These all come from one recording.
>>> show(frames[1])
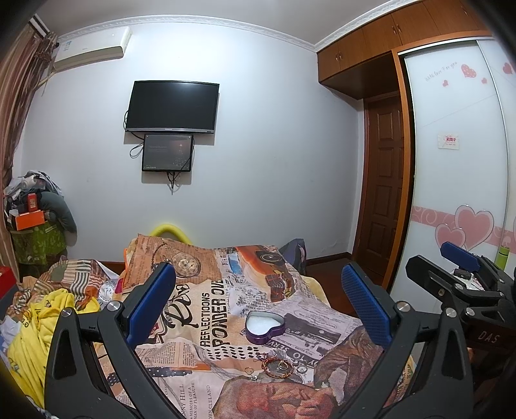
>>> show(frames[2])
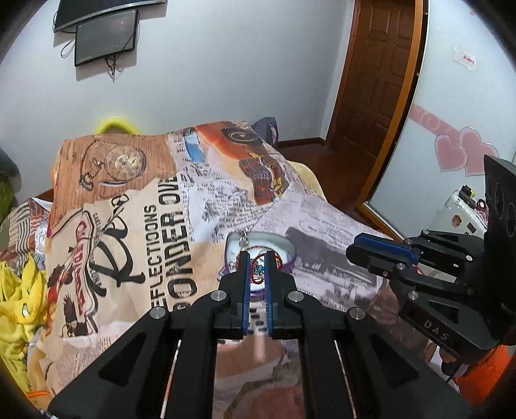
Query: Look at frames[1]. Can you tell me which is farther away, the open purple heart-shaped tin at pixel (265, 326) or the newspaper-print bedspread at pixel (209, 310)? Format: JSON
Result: {"estimate": "newspaper-print bedspread"}
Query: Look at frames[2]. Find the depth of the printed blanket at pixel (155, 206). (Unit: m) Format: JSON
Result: {"estimate_m": 0.32}
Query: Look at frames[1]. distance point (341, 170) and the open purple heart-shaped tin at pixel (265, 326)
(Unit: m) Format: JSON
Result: {"estimate_m": 2.00}
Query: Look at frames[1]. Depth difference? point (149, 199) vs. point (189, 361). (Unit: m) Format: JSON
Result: {"estimate_m": 1.13}
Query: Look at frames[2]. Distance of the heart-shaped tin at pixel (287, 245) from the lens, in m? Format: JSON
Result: {"estimate_m": 0.27}
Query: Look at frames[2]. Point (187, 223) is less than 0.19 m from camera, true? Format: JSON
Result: {"estimate": false}
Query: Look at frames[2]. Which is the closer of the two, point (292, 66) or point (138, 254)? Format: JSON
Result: {"estimate": "point (138, 254)"}
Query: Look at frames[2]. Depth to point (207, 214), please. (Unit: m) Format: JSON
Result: {"estimate_m": 0.33}
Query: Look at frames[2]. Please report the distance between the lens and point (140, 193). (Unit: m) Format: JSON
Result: {"estimate_m": 0.33}
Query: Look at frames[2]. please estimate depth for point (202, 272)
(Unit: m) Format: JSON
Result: {"estimate_m": 0.26}
